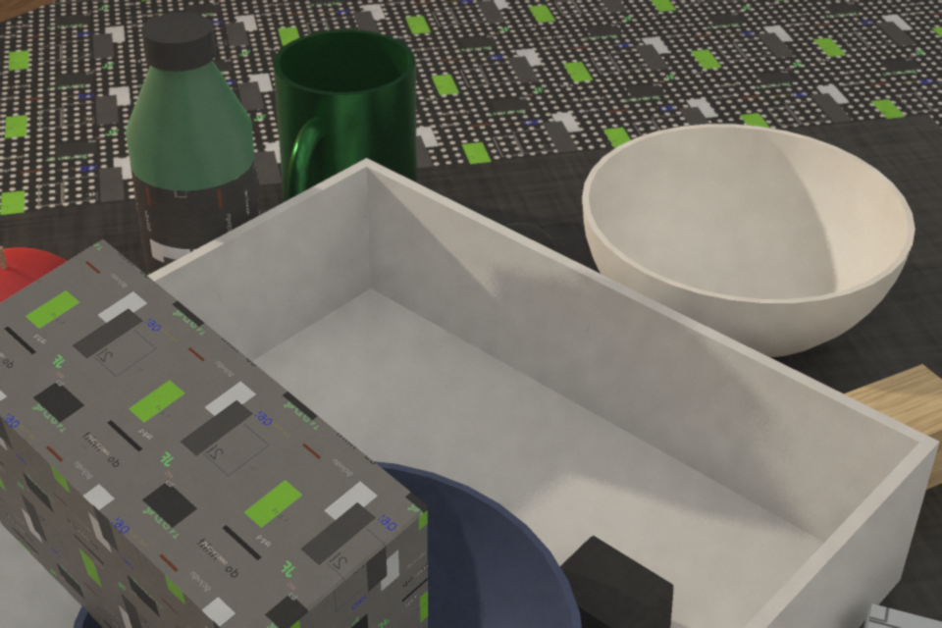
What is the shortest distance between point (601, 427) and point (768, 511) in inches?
3.33

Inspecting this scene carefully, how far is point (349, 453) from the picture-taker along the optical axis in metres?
0.409

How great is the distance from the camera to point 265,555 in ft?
1.268

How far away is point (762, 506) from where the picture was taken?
0.603 metres

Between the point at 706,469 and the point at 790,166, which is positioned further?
the point at 790,166

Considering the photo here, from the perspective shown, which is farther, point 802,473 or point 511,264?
point 511,264

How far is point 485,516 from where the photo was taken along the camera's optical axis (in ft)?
1.730

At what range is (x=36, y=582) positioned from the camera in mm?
565

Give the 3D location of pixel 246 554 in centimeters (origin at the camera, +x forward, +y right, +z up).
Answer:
(38.7, -6.1, -6.5)

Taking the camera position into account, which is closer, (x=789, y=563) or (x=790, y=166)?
(x=789, y=563)

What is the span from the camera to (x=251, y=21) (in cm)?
310.7

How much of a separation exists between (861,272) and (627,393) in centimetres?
15.5

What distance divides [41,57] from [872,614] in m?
2.719

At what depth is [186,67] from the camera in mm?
604

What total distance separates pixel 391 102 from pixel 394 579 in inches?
13.82

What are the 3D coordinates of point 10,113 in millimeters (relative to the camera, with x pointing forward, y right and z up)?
(2769, -894, 389)

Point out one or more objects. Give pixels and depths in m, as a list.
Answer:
- bowl (749, 232): 0.750 m
- bottle (187, 143): 0.614 m

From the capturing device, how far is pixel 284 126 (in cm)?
72.4
